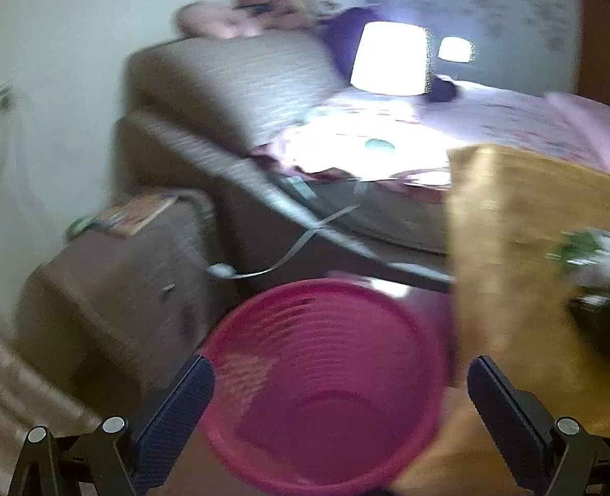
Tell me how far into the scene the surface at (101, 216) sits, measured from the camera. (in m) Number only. 0.841
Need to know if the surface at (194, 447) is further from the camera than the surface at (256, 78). No
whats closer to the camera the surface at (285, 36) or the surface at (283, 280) surface at (283, 280)
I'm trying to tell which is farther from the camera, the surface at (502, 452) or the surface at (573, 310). surface at (573, 310)
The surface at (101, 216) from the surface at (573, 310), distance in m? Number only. 1.081
